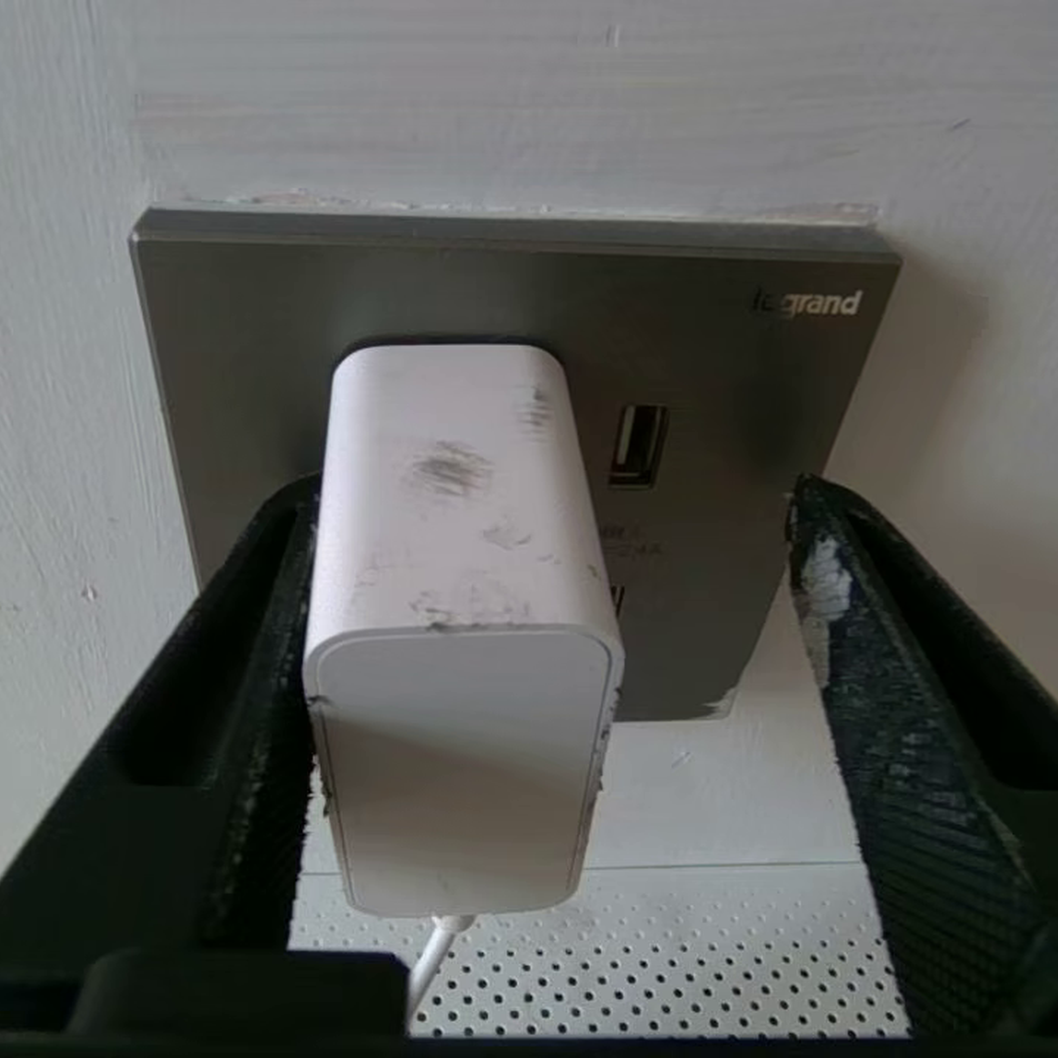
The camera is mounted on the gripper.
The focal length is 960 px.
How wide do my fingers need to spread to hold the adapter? About 2.7 cm
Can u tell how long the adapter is About 6.6 cm
